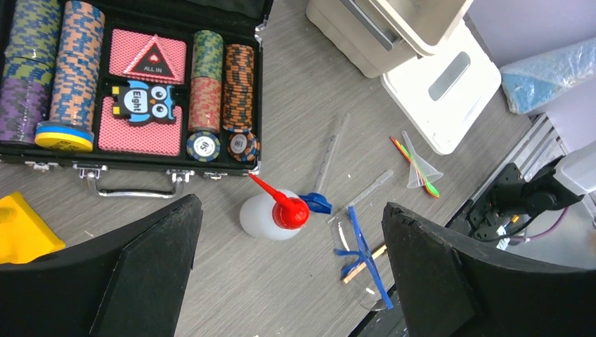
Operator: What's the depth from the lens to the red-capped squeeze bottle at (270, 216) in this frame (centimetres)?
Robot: 32.6
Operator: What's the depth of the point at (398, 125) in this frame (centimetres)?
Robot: 56.4
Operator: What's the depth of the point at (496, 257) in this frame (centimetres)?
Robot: 7.9
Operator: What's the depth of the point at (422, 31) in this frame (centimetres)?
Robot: 53.3
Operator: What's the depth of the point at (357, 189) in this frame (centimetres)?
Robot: 50.6
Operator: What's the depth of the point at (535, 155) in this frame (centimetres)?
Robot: 71.2
